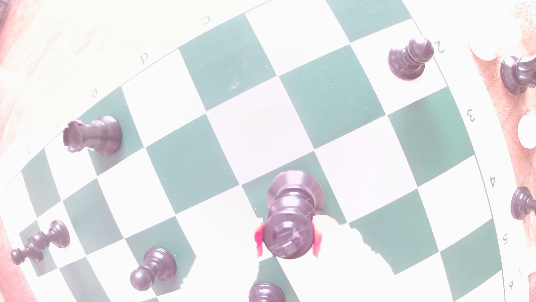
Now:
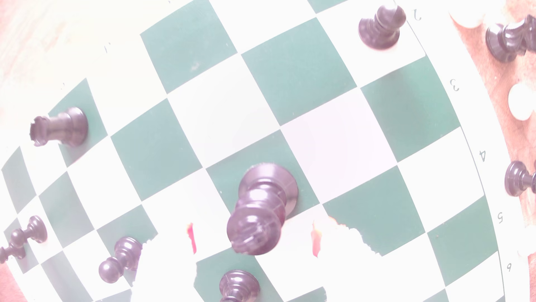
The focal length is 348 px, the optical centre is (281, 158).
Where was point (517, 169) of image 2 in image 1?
[523, 194]
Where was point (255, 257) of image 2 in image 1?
[283, 270]
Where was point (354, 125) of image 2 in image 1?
[381, 150]
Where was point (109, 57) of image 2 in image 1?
[146, 70]
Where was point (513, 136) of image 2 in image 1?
[520, 164]
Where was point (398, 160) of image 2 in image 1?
[418, 184]
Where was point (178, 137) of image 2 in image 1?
[215, 154]
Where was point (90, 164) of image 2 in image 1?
[123, 173]
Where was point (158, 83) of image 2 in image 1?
[197, 98]
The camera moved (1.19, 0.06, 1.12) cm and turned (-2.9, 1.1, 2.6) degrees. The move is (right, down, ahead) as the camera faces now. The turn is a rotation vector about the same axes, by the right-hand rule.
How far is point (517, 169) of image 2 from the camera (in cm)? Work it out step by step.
In image 1: (523, 194)
Lens distortion: too large to triangulate
Depth ≈ 13.4 cm
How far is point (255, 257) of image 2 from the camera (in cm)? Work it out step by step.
In image 1: (283, 270)
Lens distortion: too large to triangulate
Depth ≈ 15.3 cm
